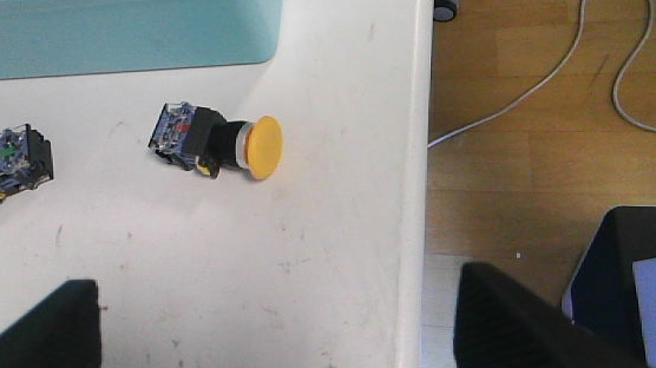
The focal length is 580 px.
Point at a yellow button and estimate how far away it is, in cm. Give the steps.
Location: (266, 135)
Endpoints: (264, 117), (264, 178)
Span in the image = 178 - 117 = 61 px
Real span ≈ 3.5 cm
Distance from the camera = focal length · real span / span in the image = 580 · 3.5 / 61 = 33.3 cm
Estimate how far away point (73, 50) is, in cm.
37.0
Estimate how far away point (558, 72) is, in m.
1.213
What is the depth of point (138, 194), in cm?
35.2
